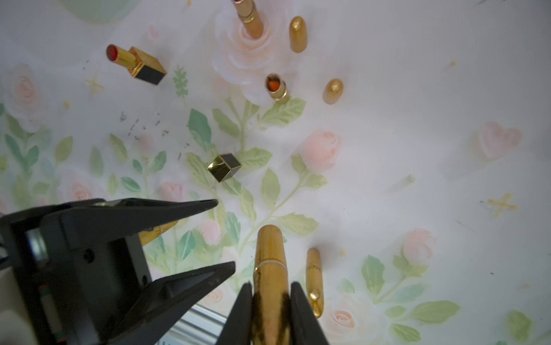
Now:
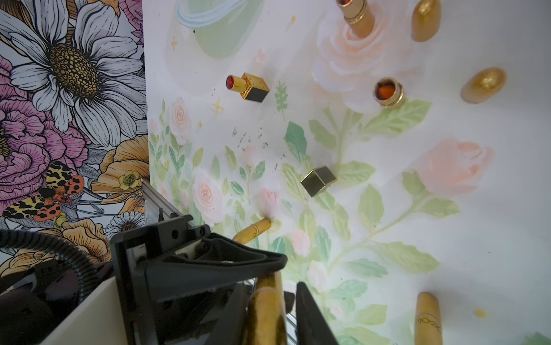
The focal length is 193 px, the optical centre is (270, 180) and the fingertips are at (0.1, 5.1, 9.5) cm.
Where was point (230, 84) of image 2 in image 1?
[113, 56]
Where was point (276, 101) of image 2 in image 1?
[175, 85]
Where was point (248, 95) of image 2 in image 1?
[139, 73]
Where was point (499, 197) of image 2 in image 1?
[346, 169]
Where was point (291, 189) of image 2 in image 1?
[197, 179]
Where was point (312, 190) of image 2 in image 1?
[219, 175]
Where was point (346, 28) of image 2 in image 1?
[241, 27]
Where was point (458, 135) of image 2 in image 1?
[323, 127]
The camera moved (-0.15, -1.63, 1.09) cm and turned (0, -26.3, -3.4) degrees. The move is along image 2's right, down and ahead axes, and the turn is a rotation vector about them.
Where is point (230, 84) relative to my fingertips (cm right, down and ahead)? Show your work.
Same point in image 1: (113, 56)
Lens distortion: small
With the camera's turn undone = (113, 56) rotated by (0, 26.3, 3.4) degrees = (232, 76)
Shift in y = 76 - 84 = -8 px, too small to triangulate
Depth by eye ≈ 24.5 cm
Right of the camera ≈ -5.1 cm
Down from the camera ≈ -11.3 cm
Offset = (right, down, depth) - fingertips = (-5.1, -11.3, 24.5) - (0.1, 5.1, 9.5) = (-5.2, -16.4, 15.0) cm
Between the fingers? no
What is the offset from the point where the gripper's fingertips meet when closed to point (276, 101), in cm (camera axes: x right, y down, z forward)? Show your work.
Same point in image 1: (175, 85)
Lens distortion: small
With the camera's turn undone = (175, 85) rotated by (0, 26.3, 3.4) degrees = (275, 92)
Shift in y = 92 - 101 = -9 px, too small to triangulate
Depth by eye ≈ 27.6 cm
Right of the camera ≈ 0.8 cm
Down from the camera ≈ -10.5 cm
Offset = (right, down, depth) - fingertips = (0.8, -10.5, 27.6) - (0.1, 5.1, 9.5) = (0.7, -15.6, 18.1) cm
Between the fingers? no
